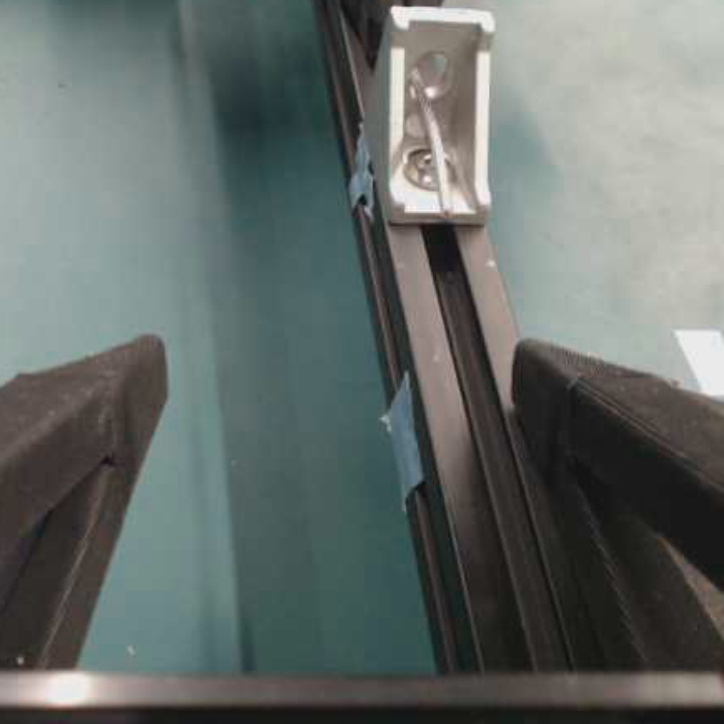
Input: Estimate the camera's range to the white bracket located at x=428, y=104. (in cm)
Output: Approximately 19.8 centimeters
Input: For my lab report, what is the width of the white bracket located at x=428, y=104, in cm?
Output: Approximately 2.2 centimeters
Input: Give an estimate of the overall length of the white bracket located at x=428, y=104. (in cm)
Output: Approximately 3.7 centimeters
